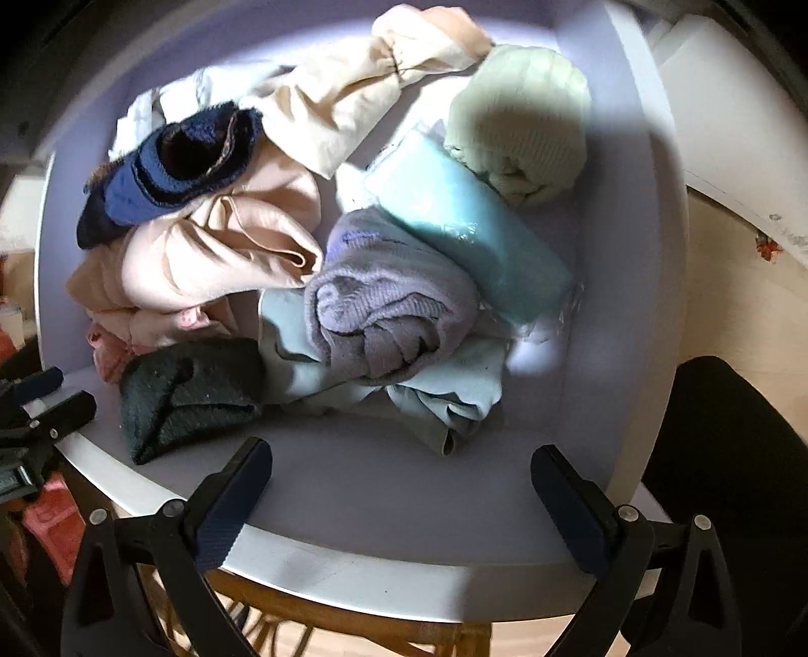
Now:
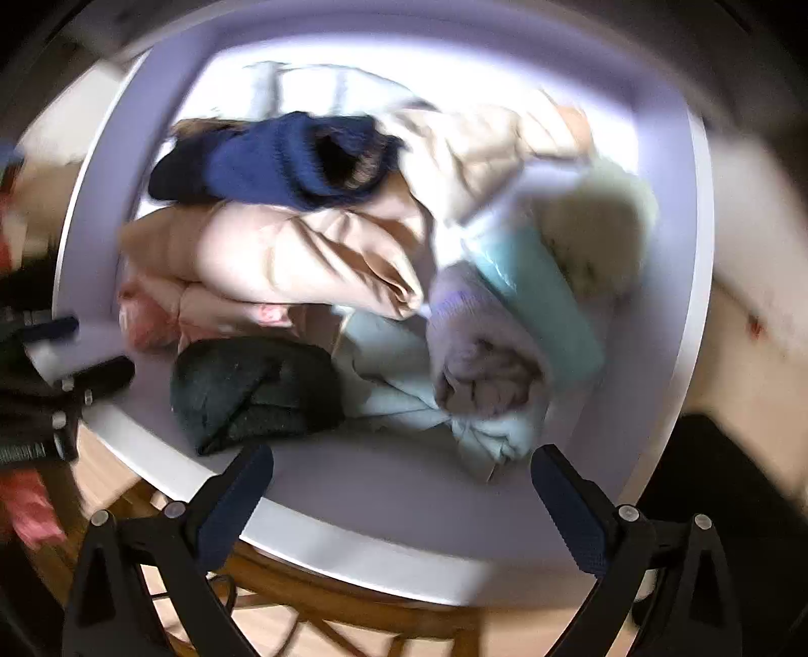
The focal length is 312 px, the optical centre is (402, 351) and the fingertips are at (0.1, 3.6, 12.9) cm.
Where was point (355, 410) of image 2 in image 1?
[285, 394]
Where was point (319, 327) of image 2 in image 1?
[247, 317]
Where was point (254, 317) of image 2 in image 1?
[179, 324]
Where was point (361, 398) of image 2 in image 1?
[288, 380]
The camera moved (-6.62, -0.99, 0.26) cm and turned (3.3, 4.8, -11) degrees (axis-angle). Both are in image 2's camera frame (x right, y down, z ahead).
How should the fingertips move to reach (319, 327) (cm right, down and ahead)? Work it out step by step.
Same point in image 1: (247, 317)
Lens distortion: too large to triangulate
Depth ≈ 18.5 cm
Right of the camera ≈ -5.1 cm
Down from the camera ≈ -1.5 cm
From the fingertips = (right, down, depth) - fingertips = (-5.1, -1.5, 18.5) - (0.1, 3.6, 12.9) = (-5.2, -5.1, 5.6) cm
Is that point where the fingertips would close? no
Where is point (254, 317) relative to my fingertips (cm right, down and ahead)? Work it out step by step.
Same point in image 1: (179, 324)
Lens distortion: too large to triangulate
Depth ≈ 16.5 cm
Right of the camera ≈ -8.6 cm
Down from the camera ≈ -2.0 cm
From the fingertips = (right, down, depth) - fingertips = (-8.6, -2.0, 16.5) - (0.1, 3.6, 12.9) = (-8.7, -5.6, 3.6) cm
Is that point where the fingertips would close? no
